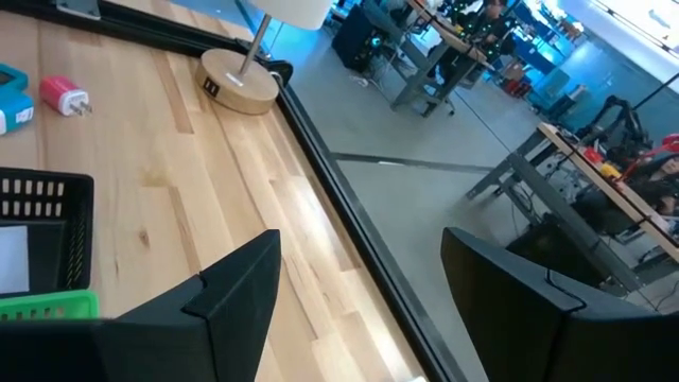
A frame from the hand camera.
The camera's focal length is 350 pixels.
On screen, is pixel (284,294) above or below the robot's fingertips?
In the image, pixel (284,294) is below the robot's fingertips.
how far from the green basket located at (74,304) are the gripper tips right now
From the fingertips, the distance to the green basket located at (74,304) comes to 24.6 centimetres.
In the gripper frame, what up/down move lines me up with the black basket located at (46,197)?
The gripper's vertical error to the black basket located at (46,197), expressed in its own frame, is 5.5 centimetres down.
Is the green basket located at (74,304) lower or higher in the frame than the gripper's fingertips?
In the frame, the green basket located at (74,304) appears lower than the gripper's fingertips.
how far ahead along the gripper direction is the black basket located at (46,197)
Moving straight along its axis, the tool tip reaches the level of the black basket located at (46,197) after 17.8 centimetres.
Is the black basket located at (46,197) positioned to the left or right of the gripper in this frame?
Compared with the jaws, the black basket located at (46,197) is off to the left.
